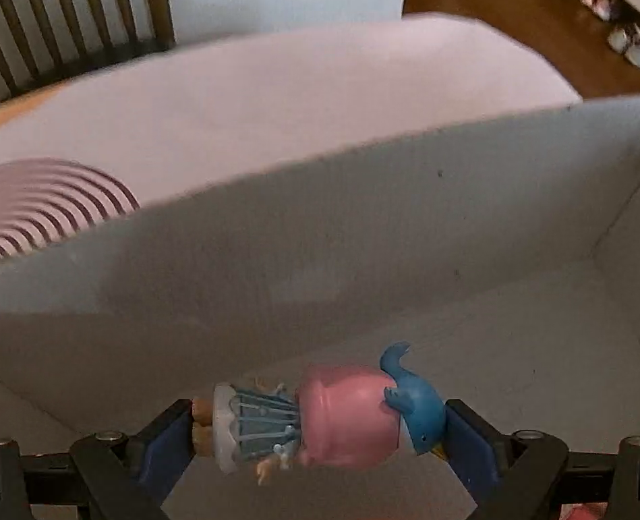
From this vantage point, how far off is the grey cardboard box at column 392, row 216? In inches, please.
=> Close to 6.2 in.
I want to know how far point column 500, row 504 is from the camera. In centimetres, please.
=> I'd say 7.0 cm.
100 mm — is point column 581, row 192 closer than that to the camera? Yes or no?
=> No
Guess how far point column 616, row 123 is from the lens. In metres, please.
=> Point column 616, row 123 sits about 0.154 m away.
